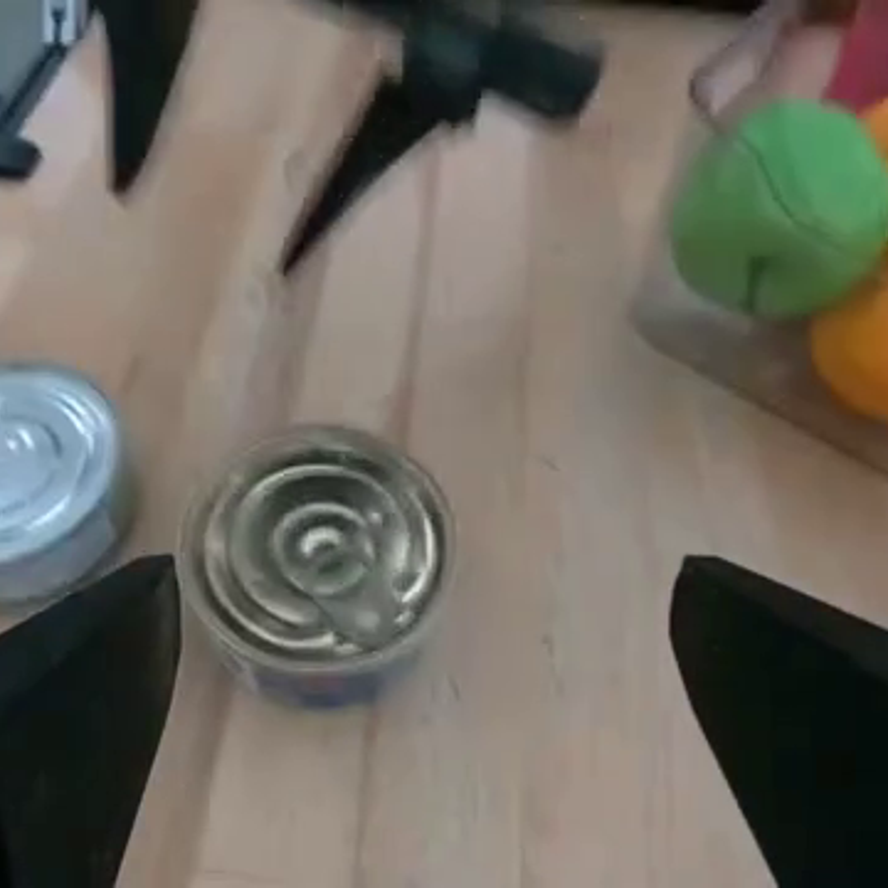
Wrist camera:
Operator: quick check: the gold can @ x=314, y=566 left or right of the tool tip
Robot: left
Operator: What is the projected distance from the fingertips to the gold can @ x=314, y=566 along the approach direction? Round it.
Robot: 4in
